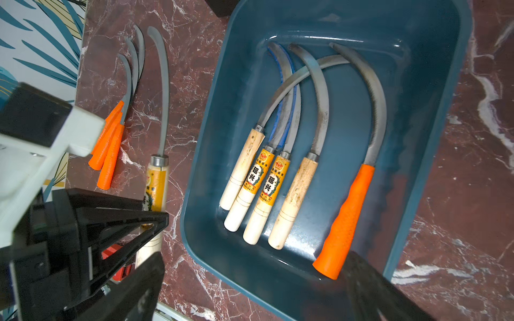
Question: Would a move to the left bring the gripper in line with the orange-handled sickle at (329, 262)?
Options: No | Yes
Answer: No

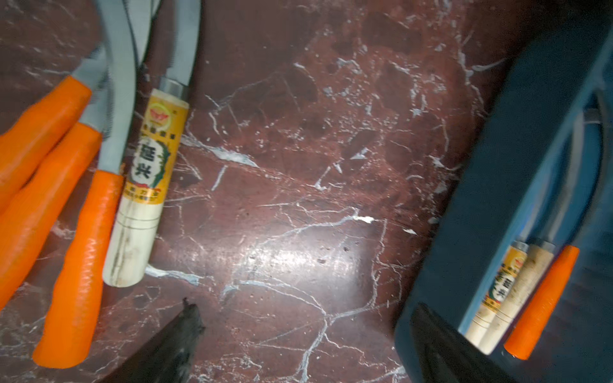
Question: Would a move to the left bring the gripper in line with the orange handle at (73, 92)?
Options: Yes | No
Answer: Yes

